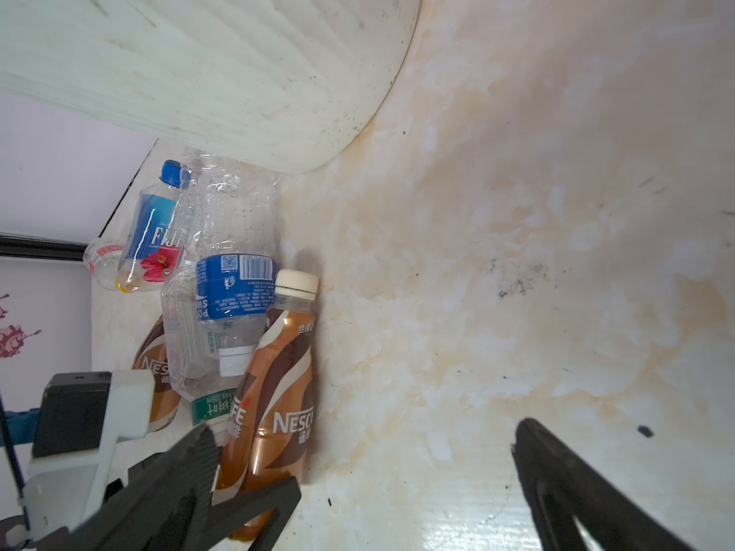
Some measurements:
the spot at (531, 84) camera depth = 16.6 cm
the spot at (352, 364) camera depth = 23.2 cm
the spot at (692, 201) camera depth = 12.7 cm
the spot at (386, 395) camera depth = 21.2 cm
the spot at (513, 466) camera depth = 16.2 cm
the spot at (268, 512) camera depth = 20.0 cm
